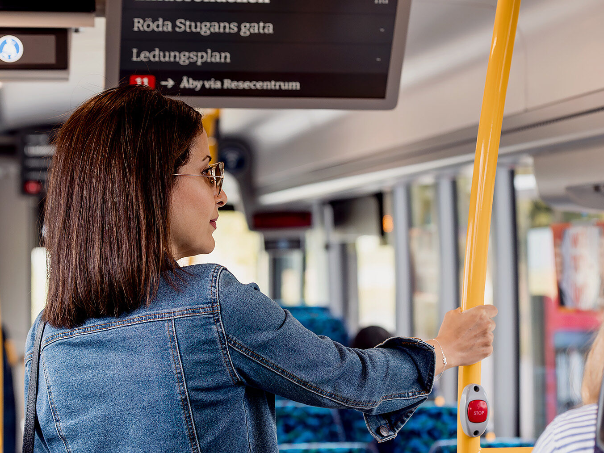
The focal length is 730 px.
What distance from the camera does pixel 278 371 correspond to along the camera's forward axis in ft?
4.10

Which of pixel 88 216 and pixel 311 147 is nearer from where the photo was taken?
pixel 88 216

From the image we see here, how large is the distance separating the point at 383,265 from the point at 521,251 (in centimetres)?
220

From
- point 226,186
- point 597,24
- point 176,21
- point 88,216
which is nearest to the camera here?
point 88,216

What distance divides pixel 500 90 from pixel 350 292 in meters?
5.93

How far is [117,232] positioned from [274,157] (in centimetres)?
608

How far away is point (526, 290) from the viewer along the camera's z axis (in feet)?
14.7

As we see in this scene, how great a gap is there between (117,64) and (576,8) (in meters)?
1.87

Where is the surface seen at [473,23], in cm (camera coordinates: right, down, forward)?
(86, -102, 368)

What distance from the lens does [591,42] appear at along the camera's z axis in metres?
2.90

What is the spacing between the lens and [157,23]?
7.87 feet

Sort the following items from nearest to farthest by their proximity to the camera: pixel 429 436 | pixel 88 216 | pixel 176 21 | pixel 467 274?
pixel 88 216 < pixel 467 274 < pixel 176 21 < pixel 429 436

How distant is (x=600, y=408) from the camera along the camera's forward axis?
82 centimetres

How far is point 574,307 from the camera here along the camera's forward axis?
14.0ft

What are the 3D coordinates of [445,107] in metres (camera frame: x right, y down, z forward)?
(0.80, -0.66, 4.08)

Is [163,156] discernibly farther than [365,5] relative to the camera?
No

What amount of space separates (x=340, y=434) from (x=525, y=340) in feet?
4.19

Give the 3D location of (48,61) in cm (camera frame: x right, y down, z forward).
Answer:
(-85, -56, 248)

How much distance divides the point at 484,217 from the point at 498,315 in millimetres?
2996

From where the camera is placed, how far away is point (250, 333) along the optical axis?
48.7 inches

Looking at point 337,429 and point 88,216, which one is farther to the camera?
point 337,429

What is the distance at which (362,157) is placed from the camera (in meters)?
5.10

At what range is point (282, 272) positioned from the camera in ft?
29.2
